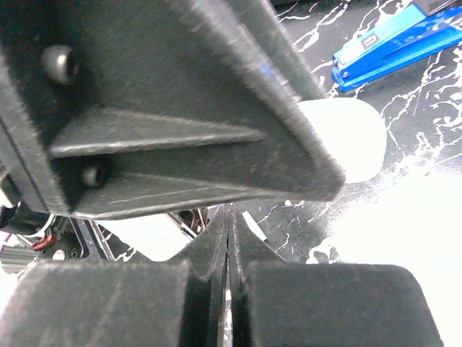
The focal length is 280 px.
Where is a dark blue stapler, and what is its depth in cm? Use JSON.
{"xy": [393, 42], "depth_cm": 27.1}
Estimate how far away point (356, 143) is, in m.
0.083
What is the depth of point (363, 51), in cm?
27.7
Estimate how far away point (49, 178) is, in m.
0.063
